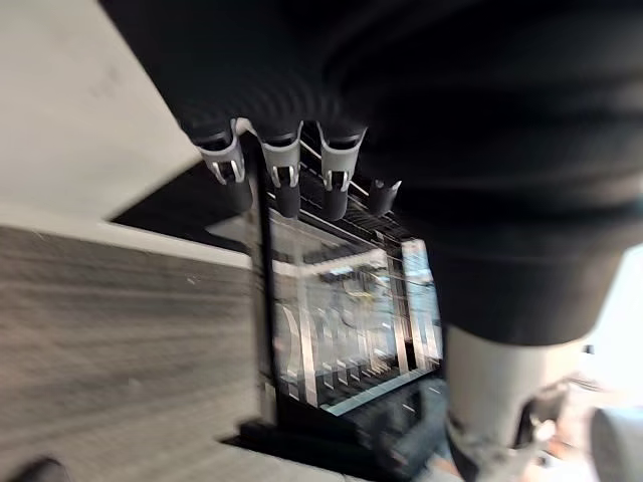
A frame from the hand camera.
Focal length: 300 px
How far away does pixel [540, 322] sit from the point where this was shot in millimeters? Answer in JSON.
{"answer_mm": 126}

How far away does pixel [578, 335] sit from the point where this was shot in millimeters? Answer in JSON.
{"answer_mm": 128}

How far away does pixel [70, 38] sit from the point where this was shot in millimeters? Answer in JSON.
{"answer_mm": 193}

How far away does pixel [70, 382] sit from the point where this was shot in millimeters? Answer in JSON.
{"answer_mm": 535}

How far away does pixel [187, 317] sit from the point where this was shot in millimeters? Answer in JSON.
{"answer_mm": 733}

How far away does pixel [52, 376] sit from the point where this was shot in millimeters? Answer in JSON.
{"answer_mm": 517}

Please estimate how far pixel [515, 454] lies from pixel [70, 38]. (Unit: millimeters) Answer in JSON.
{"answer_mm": 379}

